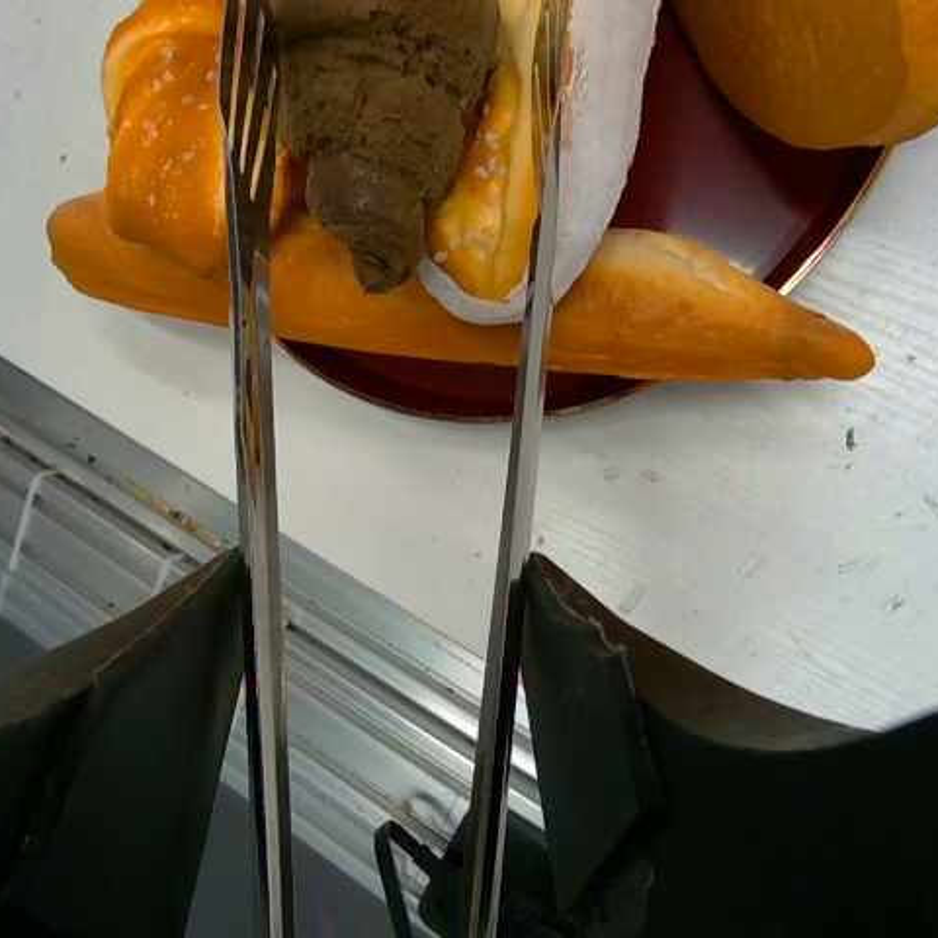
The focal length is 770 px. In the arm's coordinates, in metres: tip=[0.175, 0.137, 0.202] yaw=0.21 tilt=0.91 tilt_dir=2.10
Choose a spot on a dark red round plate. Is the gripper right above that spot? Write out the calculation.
Dark red round plate: pixel (714, 180)
Spot straight below the gripper: (565, 505)
Gap right in the picture ≈ 0.056 m
Gap up in the picture ≈ 0.127 m
Picture right, in the arm's axes = (cos(yaw), sin(yaw)) = (cos(0.21), sin(0.21)) = (0.978, 0.208)
Picture up, in the arm's axes = (-sin(yaw), cos(yaw)) = (-0.208, 0.978)
Move = gap right * picture right + gap up * picture up = 0.056 * (0.978, 0.208) + 0.127 * (-0.208, 0.978) = (0.028, 0.136) m
Target = tip + move = (0.175, 0.137) + (0.028, 0.136) = (0.203, 0.273) m
Length of the move = sqrt(0.028^2 + 0.136^2) = 0.139 m
Lined up (within 0.02 m)? 0.139 >= 0.02, so no
